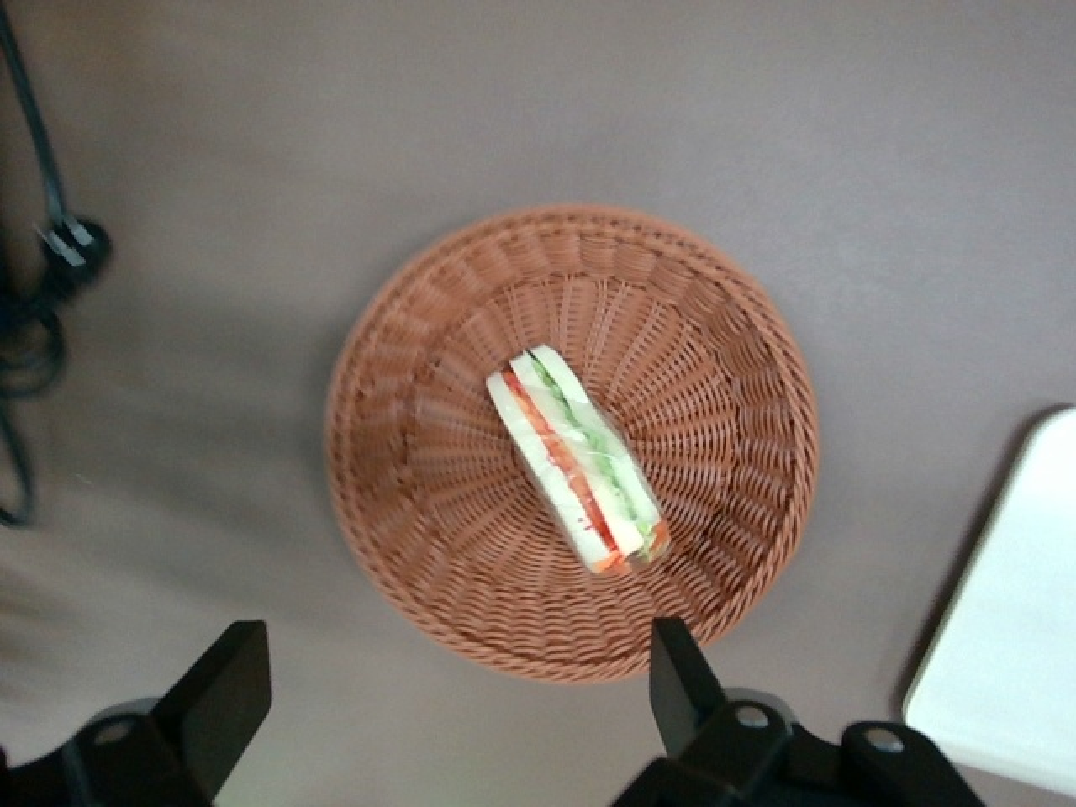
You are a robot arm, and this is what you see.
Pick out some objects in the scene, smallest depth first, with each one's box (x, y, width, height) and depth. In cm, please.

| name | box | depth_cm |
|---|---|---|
| wrapped sandwich | [486, 346, 183, 227] | 32.9 |
| brown wicker basket | [326, 207, 491, 474] | 41.5 |
| white rectangular board | [905, 409, 171, 386] | 46.2 |

